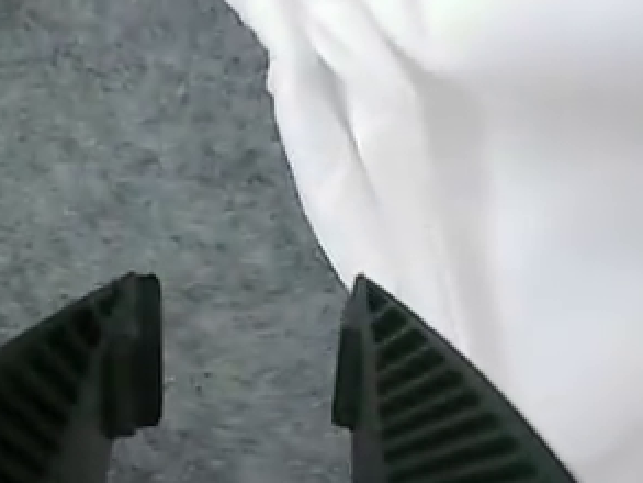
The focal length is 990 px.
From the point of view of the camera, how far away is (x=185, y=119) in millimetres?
197

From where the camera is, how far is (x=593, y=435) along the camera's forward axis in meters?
0.23

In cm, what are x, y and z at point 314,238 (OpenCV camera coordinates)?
(-0.1, -0.1, 21.4)

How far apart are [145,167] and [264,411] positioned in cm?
7.1

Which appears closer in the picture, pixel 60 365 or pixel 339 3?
pixel 60 365

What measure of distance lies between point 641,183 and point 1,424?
0.489 feet

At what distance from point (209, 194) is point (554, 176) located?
2.78 inches

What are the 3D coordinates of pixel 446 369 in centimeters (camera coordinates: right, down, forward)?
(1.4, 1.4, 11.5)

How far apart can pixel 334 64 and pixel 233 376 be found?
3.43 inches

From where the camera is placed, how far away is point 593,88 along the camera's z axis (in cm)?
19.3

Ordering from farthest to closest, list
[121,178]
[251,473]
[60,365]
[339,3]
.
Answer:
[251,473] > [121,178] > [339,3] > [60,365]

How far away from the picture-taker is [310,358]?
0.23 meters

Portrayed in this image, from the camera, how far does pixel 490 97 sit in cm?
19.1

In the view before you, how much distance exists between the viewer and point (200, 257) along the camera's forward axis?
21.6cm

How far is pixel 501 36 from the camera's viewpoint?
0.604ft

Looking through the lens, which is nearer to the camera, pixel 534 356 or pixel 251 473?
pixel 534 356

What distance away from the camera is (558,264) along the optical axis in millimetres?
217

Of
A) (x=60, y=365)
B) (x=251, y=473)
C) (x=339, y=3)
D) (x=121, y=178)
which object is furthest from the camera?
(x=251, y=473)

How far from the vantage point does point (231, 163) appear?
0.667ft

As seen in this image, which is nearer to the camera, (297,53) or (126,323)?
(126,323)

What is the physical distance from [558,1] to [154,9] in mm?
75

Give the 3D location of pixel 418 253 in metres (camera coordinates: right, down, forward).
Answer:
(0.019, 0.002, 0.203)
